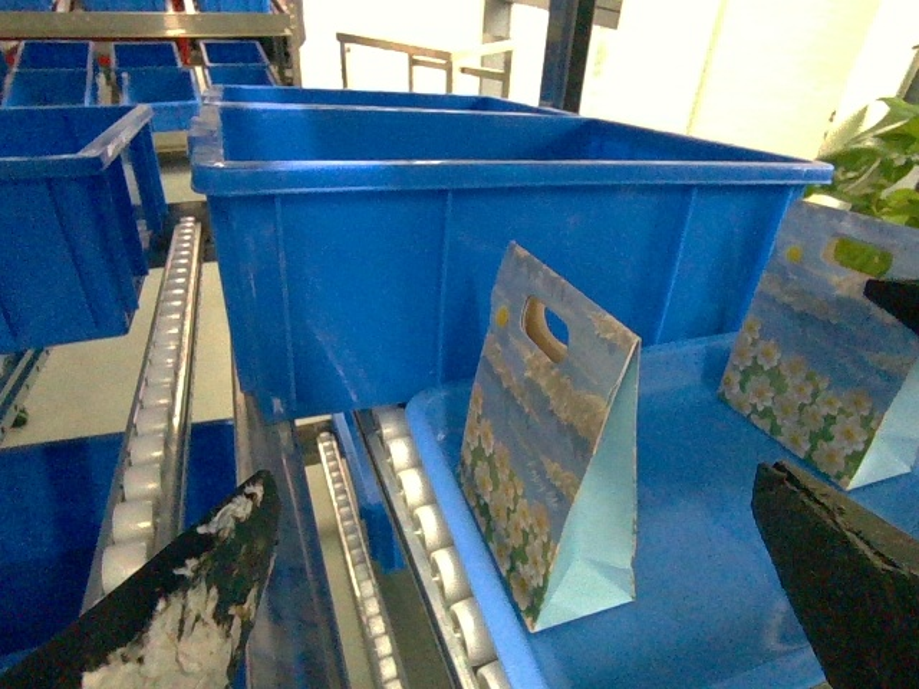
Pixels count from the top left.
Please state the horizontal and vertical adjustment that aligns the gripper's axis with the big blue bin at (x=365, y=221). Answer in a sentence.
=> The in-plane displacement from the gripper axis to the big blue bin at (x=365, y=221) amounts to 0.07 m left and 0.04 m down.
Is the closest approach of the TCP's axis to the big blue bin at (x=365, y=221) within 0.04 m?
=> No
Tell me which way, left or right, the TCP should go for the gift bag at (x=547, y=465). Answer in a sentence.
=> Measured against the claw, the gift bag at (x=547, y=465) lies right.
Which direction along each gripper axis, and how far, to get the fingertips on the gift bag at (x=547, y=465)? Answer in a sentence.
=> Using the gripper's own axes, the move from the fingertips to the gift bag at (x=547, y=465) is 0.02 m right, 0.10 m down and 0.12 m forward.
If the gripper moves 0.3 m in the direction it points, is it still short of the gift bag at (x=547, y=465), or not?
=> No
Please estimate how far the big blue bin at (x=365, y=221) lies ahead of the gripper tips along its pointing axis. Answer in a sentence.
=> The remaining forward travel before the fingers are even with the big blue bin at (x=365, y=221) is 0.26 m.
